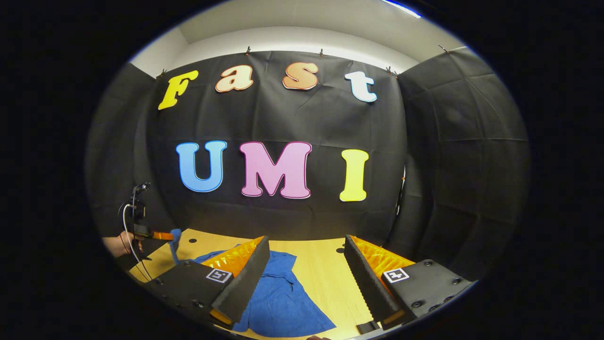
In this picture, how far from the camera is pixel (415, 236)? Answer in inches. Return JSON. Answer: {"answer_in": 25.9}
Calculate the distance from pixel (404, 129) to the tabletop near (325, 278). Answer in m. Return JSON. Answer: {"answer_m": 1.042}
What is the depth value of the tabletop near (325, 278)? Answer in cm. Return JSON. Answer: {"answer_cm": 44.4}
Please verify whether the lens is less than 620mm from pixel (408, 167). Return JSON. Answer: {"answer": false}
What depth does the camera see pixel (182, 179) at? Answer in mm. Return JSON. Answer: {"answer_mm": 650}
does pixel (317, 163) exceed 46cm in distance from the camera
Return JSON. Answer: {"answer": true}
